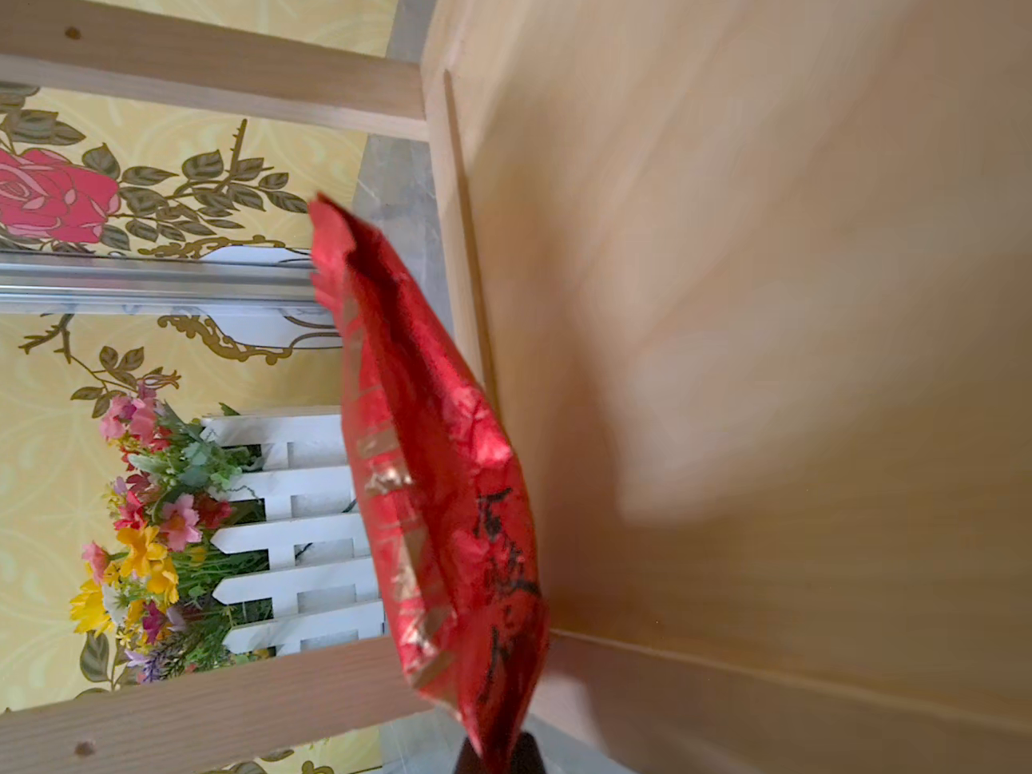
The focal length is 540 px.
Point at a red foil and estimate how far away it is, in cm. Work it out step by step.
Pixel: (443, 502)
Edge pixels: (372, 227), (509, 760)
Size in pixels = √((509 - 372)² + (760 - 227)²) = 550 px
True size ≈ 9.0 cm
Depth = focal length × true size / size in pixels = 540 × 9.0 / 550 = 8.8 cm
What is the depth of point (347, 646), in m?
0.139
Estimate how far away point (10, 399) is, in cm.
49.6
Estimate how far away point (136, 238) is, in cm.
50.0
